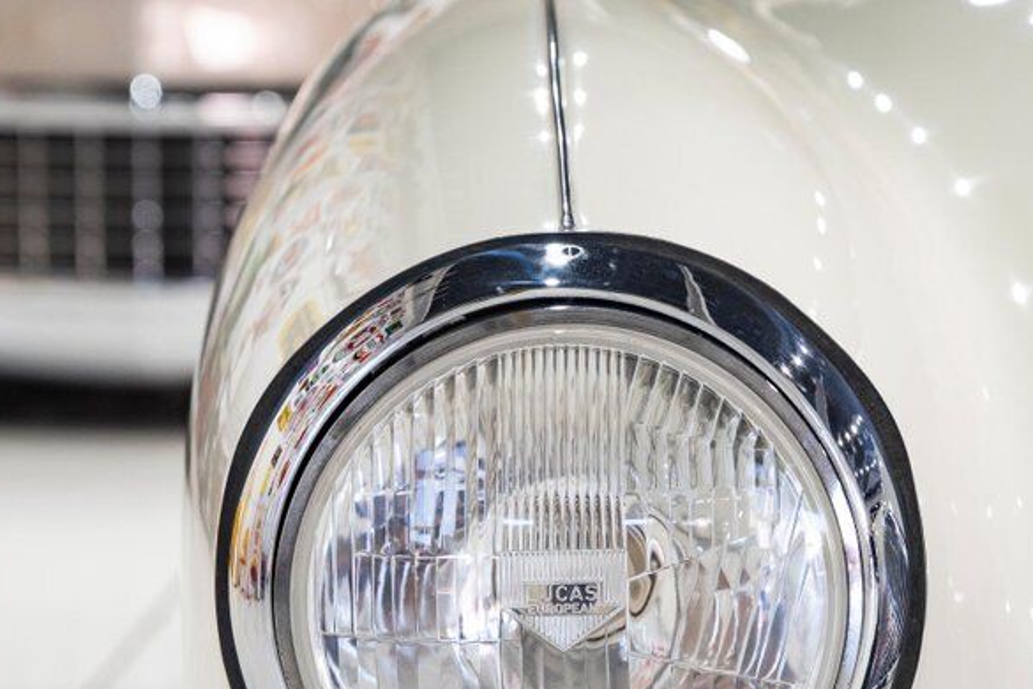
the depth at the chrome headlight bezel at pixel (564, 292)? 41.7 in from the camera.
